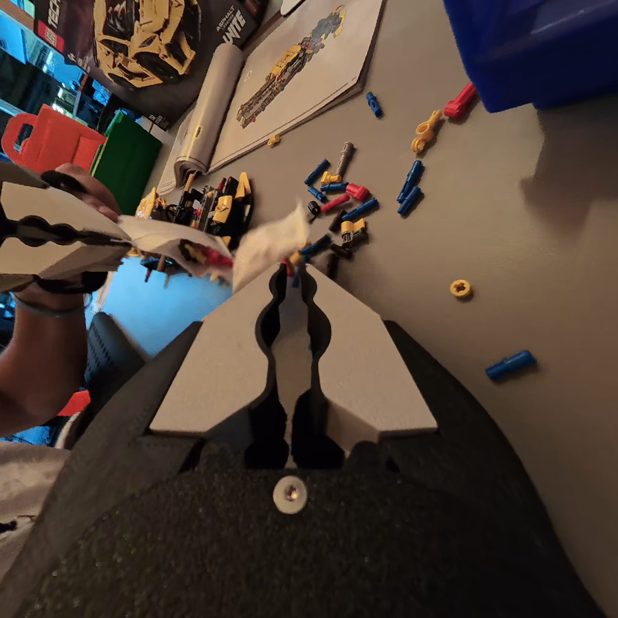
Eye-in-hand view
Input: What's the distance from my viewpoint to the white paper bag seen at 176,239 in centimetres?
Output: 17.9 cm.
Input: How much extra depth does point 229,10 have over point 590,574 in centimetres?
Output: 31.2 cm.
Input: Which is nearer to the camera, would you say: point 164,267 or point 426,359?
Output: Point 426,359.
Input: How far back from the lens is point 430,485 in centimetres?
Output: 5.7 cm.
